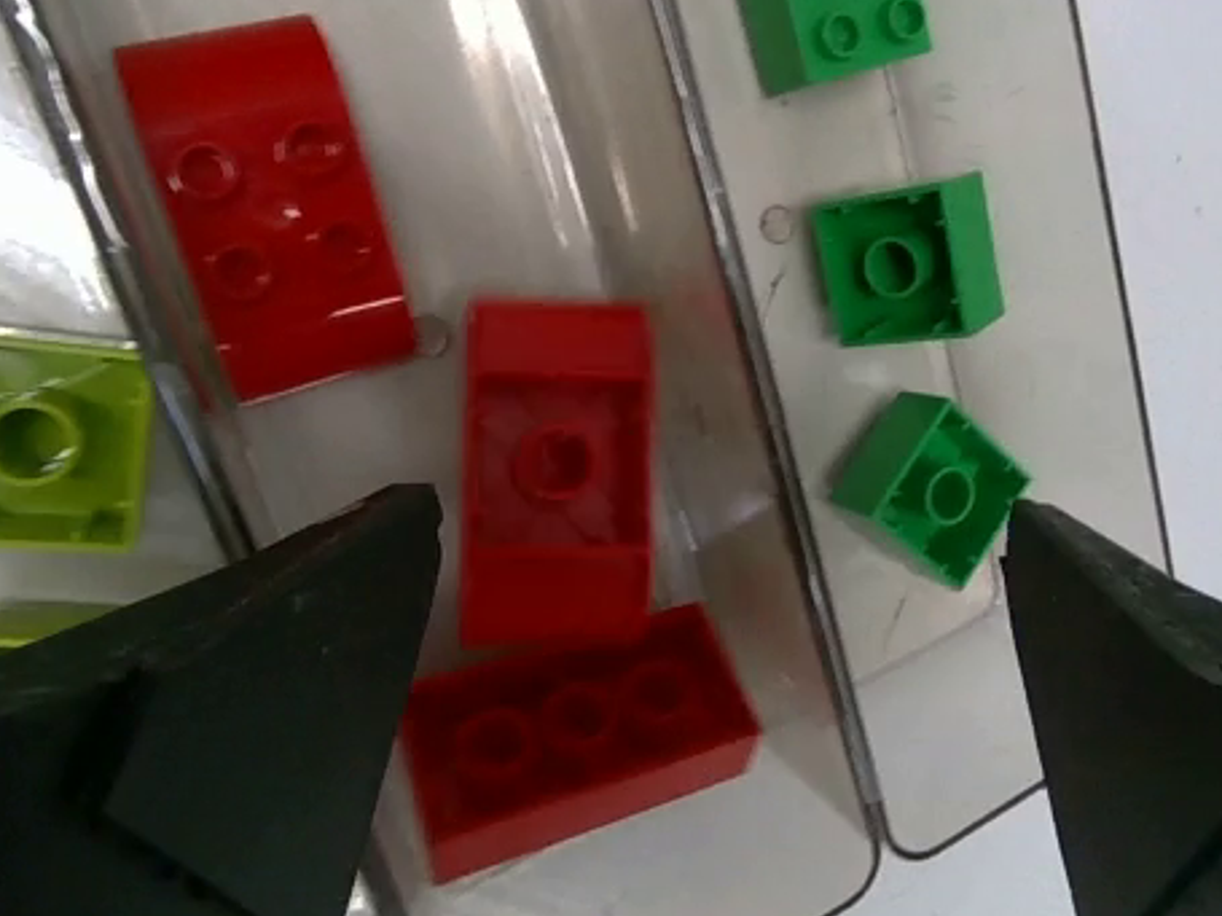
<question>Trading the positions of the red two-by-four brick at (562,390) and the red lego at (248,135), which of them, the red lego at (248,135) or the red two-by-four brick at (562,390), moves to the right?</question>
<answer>the red lego</answer>
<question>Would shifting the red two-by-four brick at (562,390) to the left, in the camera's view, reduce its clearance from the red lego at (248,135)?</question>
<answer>yes</answer>
